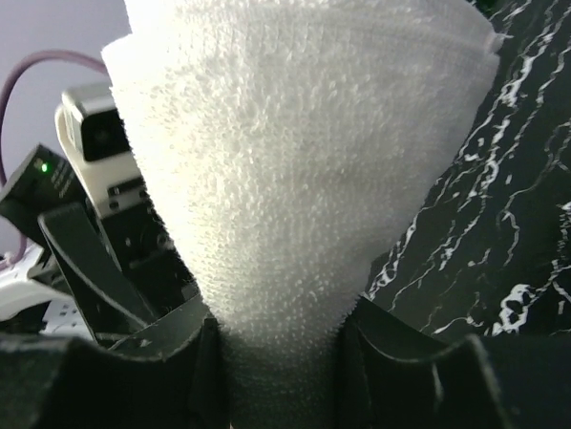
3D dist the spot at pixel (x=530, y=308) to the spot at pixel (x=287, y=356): 31 centimeters
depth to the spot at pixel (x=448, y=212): 43 centimeters
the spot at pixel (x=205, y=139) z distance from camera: 7 centimeters
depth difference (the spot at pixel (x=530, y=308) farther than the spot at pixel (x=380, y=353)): 25 centimeters
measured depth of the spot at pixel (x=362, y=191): 7 centimeters
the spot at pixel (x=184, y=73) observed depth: 6 centimeters
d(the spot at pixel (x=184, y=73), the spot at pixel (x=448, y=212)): 42 centimeters
